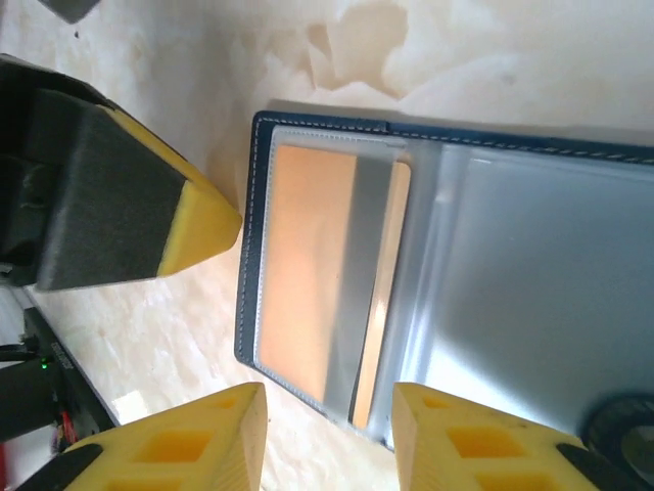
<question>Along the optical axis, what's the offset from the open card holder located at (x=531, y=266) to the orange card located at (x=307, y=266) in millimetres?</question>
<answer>44</answer>
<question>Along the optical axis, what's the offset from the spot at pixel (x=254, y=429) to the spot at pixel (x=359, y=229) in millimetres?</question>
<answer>39</answer>
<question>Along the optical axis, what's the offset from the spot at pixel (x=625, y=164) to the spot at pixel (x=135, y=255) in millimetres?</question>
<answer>51</answer>
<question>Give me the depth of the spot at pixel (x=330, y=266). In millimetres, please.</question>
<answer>132</answer>
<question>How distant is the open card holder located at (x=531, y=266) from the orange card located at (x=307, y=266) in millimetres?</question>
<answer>71</answer>
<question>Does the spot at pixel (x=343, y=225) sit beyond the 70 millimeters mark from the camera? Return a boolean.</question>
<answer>true</answer>
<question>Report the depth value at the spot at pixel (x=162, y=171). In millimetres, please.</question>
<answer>128</answer>
